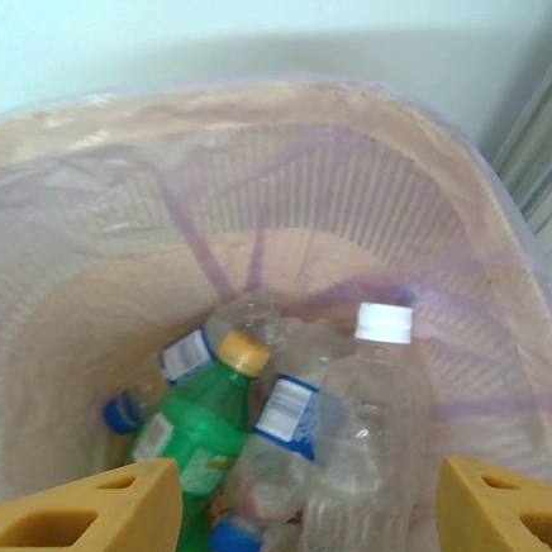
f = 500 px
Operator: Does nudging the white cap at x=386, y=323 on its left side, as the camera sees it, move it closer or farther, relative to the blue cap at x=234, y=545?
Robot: farther
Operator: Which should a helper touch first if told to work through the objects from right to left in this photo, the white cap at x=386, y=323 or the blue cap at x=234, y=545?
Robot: the white cap
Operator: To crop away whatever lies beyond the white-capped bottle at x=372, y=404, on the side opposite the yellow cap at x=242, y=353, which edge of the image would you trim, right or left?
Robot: right
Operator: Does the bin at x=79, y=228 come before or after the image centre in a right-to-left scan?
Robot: after
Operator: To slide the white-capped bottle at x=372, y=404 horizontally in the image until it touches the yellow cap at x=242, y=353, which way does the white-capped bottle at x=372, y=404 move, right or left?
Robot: left
